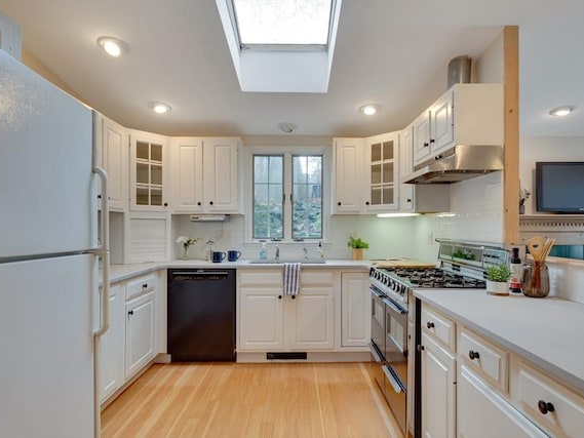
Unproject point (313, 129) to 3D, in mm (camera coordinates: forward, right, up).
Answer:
(3287, 252, 1018)

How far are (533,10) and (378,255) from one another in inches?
95.5

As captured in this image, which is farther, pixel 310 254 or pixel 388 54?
pixel 310 254

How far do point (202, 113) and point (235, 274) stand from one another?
1654 millimetres

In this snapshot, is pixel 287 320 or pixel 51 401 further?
pixel 287 320

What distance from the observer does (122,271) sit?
7.91ft

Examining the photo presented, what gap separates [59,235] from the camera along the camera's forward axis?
1.02 metres

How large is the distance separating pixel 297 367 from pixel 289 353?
0.54ft

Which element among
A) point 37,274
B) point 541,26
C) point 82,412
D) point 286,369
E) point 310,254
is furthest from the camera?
point 310,254

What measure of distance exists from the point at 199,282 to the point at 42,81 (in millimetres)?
2136

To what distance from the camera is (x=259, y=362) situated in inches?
111

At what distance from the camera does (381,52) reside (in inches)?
81.6

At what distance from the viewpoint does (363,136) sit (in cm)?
334

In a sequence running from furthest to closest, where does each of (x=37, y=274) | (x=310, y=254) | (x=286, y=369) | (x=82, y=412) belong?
(x=310, y=254) > (x=286, y=369) > (x=82, y=412) > (x=37, y=274)

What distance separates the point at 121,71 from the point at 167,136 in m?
0.83

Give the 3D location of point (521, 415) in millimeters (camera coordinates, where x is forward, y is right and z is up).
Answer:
(882, 727, -622)

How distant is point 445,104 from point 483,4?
0.54 metres

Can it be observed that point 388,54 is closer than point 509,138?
No

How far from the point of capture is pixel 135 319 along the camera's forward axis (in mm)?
2448

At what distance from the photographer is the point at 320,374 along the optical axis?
2.57m

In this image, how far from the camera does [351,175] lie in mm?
3114

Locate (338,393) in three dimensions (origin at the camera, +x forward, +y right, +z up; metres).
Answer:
(2.27, 0.37, -1.38)

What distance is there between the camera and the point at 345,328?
2.78 m
